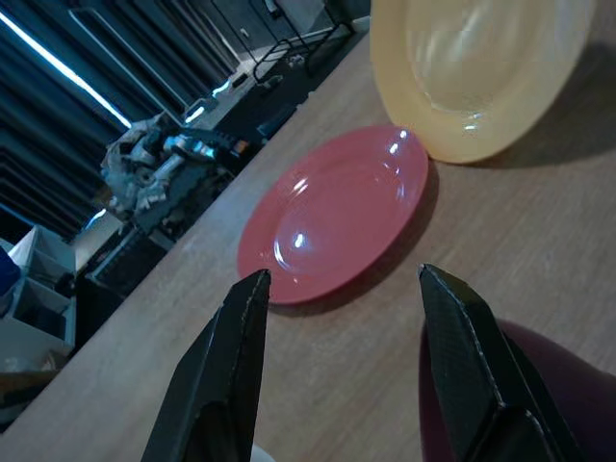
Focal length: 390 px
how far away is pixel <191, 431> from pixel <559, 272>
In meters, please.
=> roughly 0.208 m
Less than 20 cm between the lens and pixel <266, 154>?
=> no
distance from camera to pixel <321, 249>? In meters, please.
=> roughly 0.342 m
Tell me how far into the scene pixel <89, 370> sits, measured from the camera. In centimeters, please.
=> roughly 49.1 cm
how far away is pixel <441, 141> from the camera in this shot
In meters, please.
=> roughly 0.326 m
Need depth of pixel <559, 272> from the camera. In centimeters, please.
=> roughly 20.9 cm
